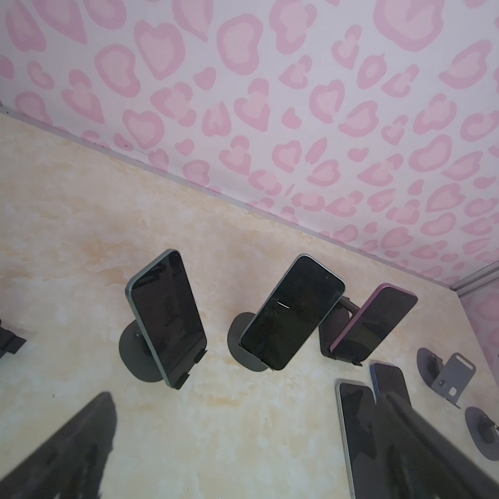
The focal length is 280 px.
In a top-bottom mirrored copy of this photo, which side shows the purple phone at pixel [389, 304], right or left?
right

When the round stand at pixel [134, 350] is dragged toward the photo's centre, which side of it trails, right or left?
left

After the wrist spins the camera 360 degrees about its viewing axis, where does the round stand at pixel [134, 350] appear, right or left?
left

